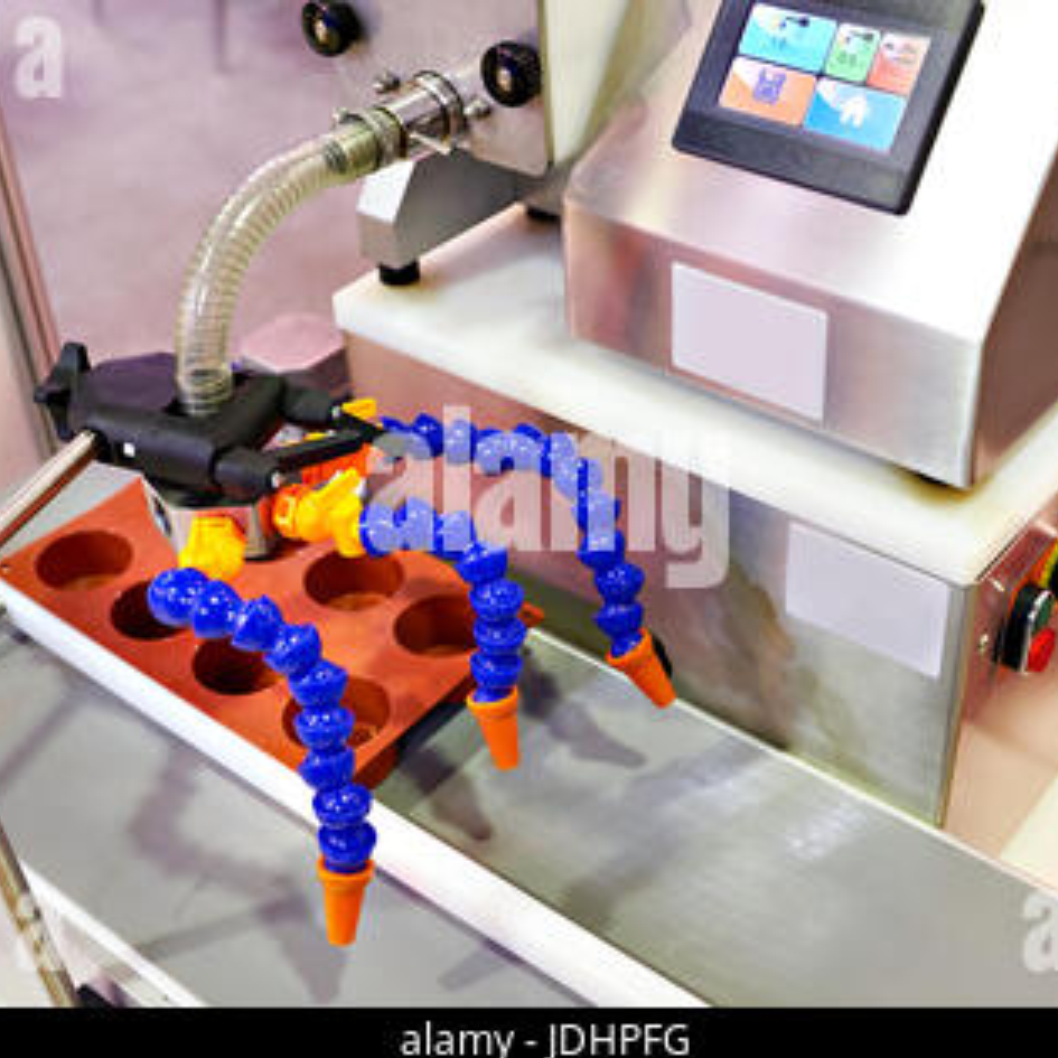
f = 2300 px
[request] Is the black clamp located at (199, 441) nearer the camera than the red silicone mold tray located at (307, 586), or is it the reverse?
[reply] the black clamp
[request] dist the white label on machine located at (868, 599) to the black clamp located at (199, 441), in m? A rough figure will do.
[reply] ~0.35 metres
[request] camera to the spot at (885, 841) distance pls
In m, please. A rough figure will do.
[reply] ~1.23 metres
[request] What distance is the white label on machine located at (868, 599) from the camera at, in m? A rough figure will do.
[reply] ~1.19 metres
[request] How far is the red silicone mold tray located at (307, 586) away from the spot at (864, 401), in m? A rough figure will do.
[reply] ~0.36 metres
[request] So how far away from us is the spot at (801, 152) in this picture, in m? A rough figure will do.
[reply] ~1.14 metres
